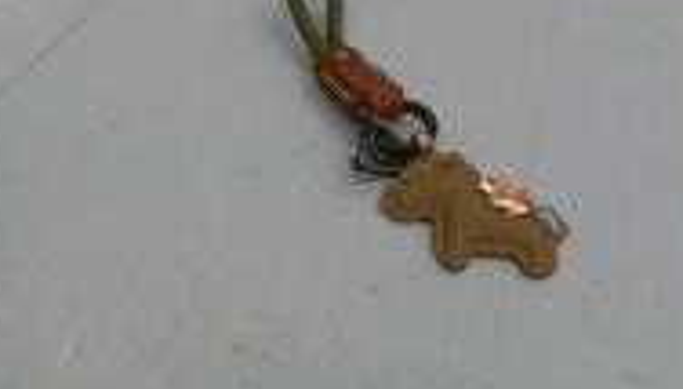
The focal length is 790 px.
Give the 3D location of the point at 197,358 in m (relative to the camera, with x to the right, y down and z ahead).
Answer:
(-0.039, 0.044, 0.216)

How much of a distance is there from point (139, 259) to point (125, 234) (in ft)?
0.040

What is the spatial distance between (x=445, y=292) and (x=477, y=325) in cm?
1.4

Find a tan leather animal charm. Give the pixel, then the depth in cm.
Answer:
(423, 161), 27.4 cm

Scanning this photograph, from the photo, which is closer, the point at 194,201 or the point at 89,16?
the point at 194,201

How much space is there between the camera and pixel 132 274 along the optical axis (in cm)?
23.6

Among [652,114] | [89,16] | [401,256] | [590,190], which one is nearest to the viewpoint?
[401,256]

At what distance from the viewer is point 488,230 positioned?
0.251 m

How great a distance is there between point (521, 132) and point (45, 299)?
17.2 centimetres

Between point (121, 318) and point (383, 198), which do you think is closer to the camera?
point (121, 318)

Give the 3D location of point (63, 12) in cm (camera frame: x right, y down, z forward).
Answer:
(-12.9, -8.4, 34.9)

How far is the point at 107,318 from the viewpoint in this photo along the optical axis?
8.81 inches

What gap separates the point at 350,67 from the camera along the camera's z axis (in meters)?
0.298

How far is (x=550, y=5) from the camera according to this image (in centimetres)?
36.0

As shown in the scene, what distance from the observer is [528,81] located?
31.6 centimetres

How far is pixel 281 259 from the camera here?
24.2cm

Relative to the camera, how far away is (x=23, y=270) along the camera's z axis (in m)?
0.235

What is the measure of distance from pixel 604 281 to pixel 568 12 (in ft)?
0.522
